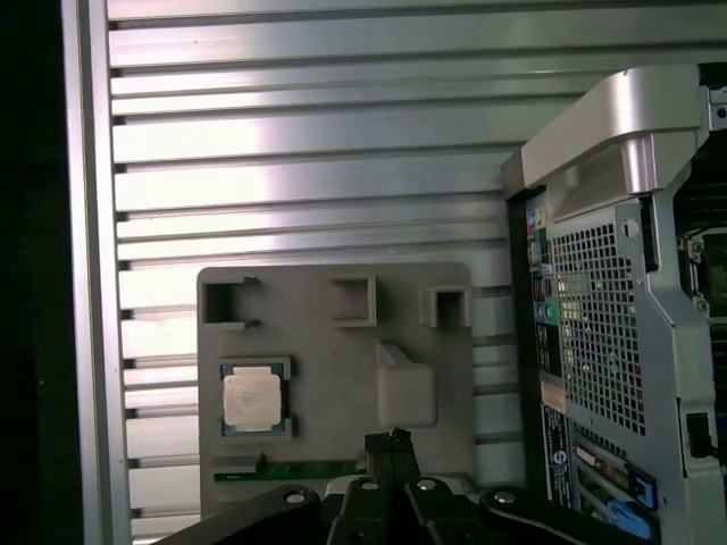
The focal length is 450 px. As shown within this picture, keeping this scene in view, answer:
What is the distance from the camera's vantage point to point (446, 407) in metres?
0.360

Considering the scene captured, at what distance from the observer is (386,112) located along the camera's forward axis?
37.3 centimetres

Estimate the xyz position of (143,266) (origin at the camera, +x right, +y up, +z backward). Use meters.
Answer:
(-0.177, 0.009, -0.365)

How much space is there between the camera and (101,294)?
363 mm

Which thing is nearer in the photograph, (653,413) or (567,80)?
(653,413)

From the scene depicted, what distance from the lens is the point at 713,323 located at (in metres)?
0.351

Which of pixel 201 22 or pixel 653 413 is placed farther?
pixel 201 22

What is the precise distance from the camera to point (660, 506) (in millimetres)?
215

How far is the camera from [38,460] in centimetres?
117.1

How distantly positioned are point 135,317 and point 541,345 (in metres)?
0.321

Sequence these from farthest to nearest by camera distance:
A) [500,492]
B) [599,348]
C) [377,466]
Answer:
1. [599,348]
2. [377,466]
3. [500,492]

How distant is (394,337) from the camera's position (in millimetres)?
361

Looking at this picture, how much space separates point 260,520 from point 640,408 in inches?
8.38

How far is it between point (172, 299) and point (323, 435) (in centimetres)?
16.4

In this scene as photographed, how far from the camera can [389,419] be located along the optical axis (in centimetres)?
22.0

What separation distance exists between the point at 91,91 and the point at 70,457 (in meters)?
1.154

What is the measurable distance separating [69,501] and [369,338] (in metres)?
1.241

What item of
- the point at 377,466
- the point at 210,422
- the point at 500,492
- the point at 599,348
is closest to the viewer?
the point at 500,492

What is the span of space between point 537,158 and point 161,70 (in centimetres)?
30.6

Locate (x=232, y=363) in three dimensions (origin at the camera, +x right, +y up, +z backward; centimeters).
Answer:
(-9.9, -6.6, -34.4)

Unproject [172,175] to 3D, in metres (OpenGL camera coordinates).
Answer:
(-0.155, 0.083, -0.367)

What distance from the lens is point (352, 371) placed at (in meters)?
0.358

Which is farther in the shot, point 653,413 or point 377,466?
point 653,413
